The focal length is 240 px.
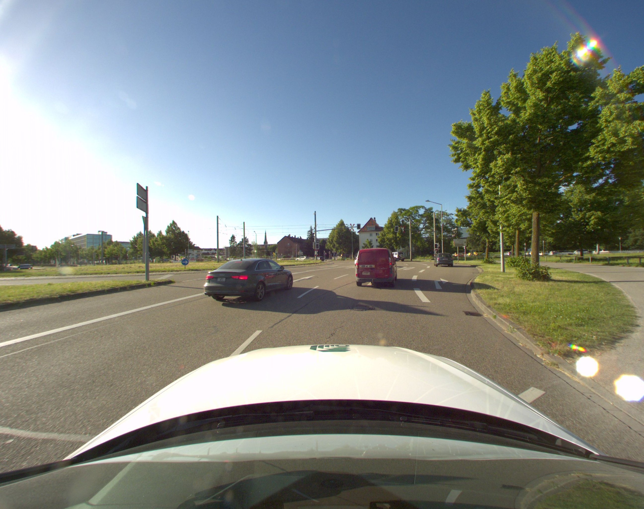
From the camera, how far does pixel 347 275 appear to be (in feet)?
52.6

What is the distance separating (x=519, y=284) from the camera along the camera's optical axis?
10174 mm

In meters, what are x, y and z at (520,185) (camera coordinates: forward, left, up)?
(9.13, -7.35, 2.53)

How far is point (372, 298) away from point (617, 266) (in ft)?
66.6

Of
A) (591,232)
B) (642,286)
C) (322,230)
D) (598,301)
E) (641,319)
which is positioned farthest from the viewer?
(322,230)

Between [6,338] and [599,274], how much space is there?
70.7ft

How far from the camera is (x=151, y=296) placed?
8862 mm

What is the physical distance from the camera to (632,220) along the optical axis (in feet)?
57.9

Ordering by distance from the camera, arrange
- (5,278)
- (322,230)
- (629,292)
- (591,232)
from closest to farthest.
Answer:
(629,292)
(5,278)
(591,232)
(322,230)

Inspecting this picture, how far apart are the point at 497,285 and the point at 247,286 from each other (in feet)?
31.8

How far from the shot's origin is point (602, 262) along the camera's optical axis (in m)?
20.2

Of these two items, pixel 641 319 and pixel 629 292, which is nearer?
pixel 641 319

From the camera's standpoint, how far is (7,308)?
6881 millimetres

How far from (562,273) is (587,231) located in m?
17.8

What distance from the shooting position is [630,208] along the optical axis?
16.7m

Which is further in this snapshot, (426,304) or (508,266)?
(508,266)

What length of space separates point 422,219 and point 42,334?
61073mm

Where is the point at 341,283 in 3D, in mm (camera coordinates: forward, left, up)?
(12206, -770, -1536)

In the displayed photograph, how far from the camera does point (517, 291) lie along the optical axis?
28.3 feet

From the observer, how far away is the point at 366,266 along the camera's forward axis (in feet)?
34.4

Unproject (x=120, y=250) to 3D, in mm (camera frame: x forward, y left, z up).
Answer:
(79443, 67816, 855)

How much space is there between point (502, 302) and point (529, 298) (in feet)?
4.60

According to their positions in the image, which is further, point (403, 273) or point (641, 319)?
point (403, 273)
